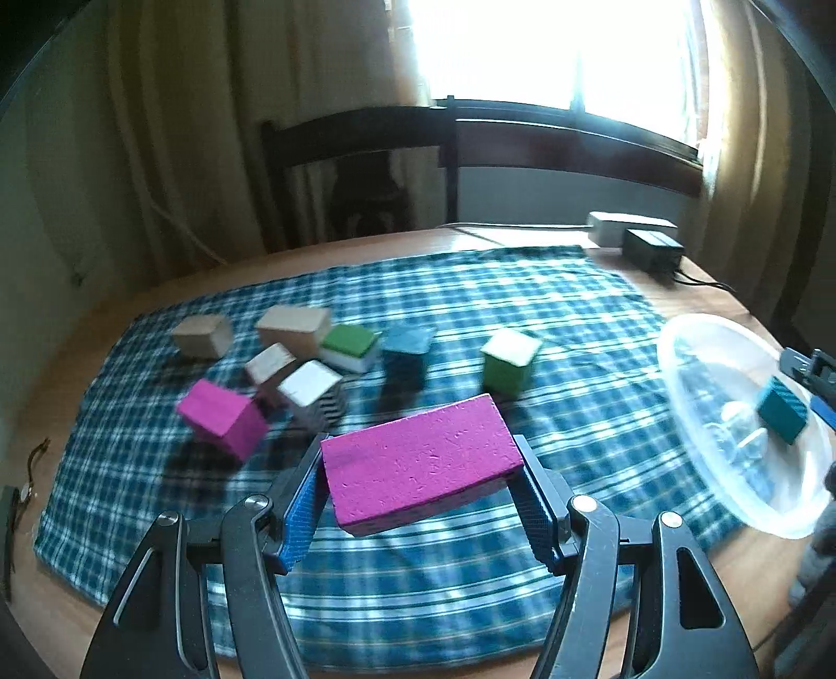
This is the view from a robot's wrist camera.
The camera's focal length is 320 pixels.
(1) Trimming the picture strip by strip from its bottom, does the magenta block at [398, 472] survive longer than the green cube at [509, 352]?
Solution: no
(2) If the green cube at [509, 352] is ranked as more distant from the camera than the magenta block at [398, 472], is that ranking correct or wrong?
Solution: correct
(3) Leaving out the nearer of the magenta block at [398, 472] and the green cube at [509, 352] to the camera, is the magenta block at [398, 472] the one left?
Solution: no
